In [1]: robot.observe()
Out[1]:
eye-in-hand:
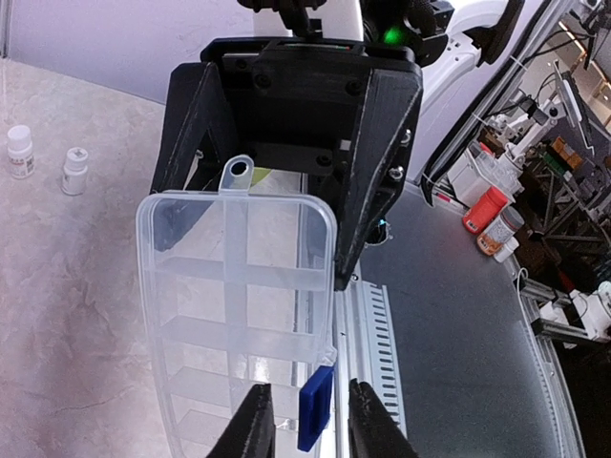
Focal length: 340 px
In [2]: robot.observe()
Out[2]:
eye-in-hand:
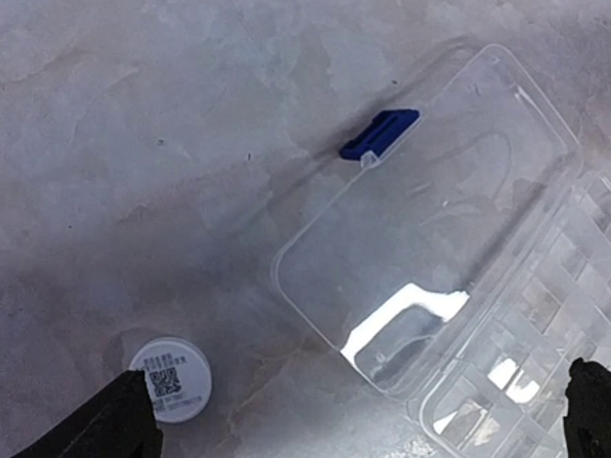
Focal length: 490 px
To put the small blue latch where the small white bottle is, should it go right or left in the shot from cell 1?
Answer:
left
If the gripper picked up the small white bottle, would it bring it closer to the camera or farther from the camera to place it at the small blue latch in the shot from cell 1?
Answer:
closer
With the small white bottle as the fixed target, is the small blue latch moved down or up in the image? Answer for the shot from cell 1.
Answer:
up
